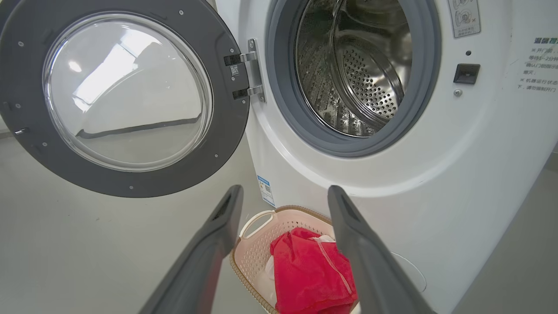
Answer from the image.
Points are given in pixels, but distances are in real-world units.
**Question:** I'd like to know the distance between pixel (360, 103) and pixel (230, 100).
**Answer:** 40.0 cm.

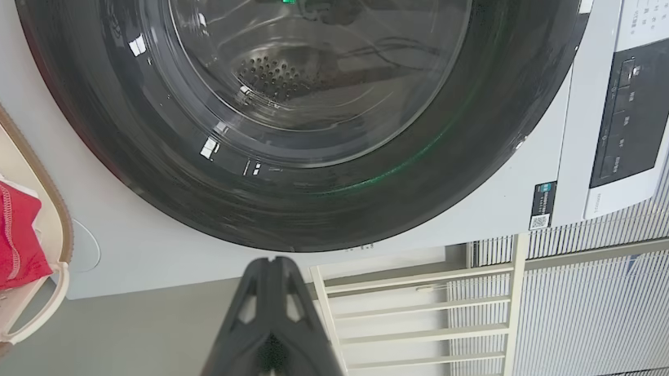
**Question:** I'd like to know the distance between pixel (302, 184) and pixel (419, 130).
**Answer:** 12.7 cm.

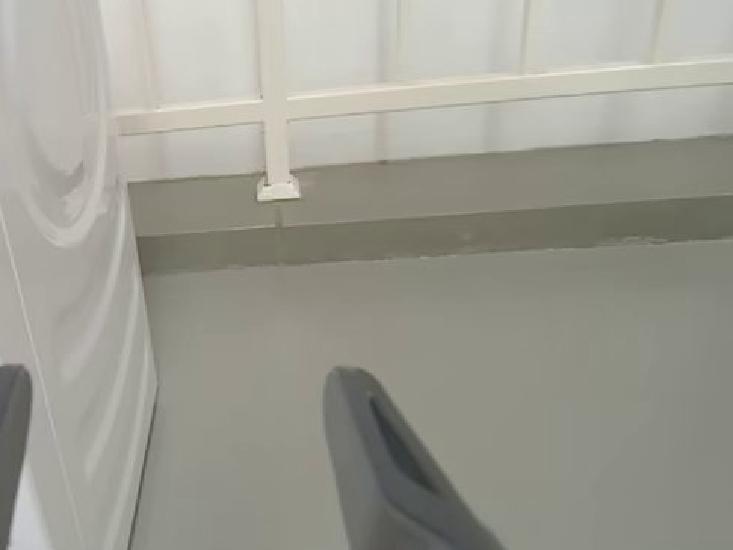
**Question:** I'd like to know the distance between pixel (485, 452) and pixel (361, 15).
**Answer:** 65.8 cm.

